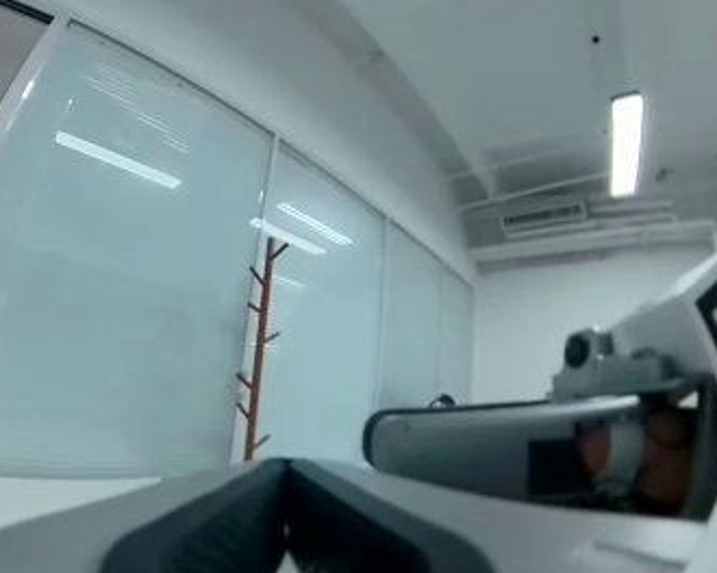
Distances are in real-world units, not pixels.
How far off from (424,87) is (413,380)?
2.28m

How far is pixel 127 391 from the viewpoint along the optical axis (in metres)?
0.87

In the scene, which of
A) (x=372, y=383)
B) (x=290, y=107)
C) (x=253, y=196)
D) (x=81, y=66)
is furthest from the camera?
(x=372, y=383)

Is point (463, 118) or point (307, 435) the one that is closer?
point (307, 435)

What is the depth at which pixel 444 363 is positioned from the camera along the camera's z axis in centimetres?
315.4

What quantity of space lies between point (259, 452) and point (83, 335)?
3.031 feet

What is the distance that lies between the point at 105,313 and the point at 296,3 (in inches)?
90.45

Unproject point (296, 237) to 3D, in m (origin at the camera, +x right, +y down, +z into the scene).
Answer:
(-0.309, -0.253, 1.650)

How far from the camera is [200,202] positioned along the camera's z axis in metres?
1.19

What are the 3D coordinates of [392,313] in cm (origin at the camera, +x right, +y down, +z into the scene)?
(24.3, 19.3, 239.0)

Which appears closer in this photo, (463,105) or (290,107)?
(290,107)

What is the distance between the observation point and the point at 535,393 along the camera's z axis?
3541 millimetres

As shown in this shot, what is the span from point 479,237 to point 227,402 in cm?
363.2

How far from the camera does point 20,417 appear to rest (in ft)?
1.89

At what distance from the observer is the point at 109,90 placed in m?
0.89

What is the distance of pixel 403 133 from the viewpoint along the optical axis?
2.86 metres

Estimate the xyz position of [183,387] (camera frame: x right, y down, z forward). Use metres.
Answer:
(-0.630, 0.378, 1.050)

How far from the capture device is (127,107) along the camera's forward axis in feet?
3.09

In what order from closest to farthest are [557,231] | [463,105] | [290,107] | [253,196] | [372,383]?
[253,196], [290,107], [372,383], [463,105], [557,231]

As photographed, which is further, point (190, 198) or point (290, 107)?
point (290, 107)

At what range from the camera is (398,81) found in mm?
2501

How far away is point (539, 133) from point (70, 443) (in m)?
3.68

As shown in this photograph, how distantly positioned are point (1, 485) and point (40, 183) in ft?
3.04
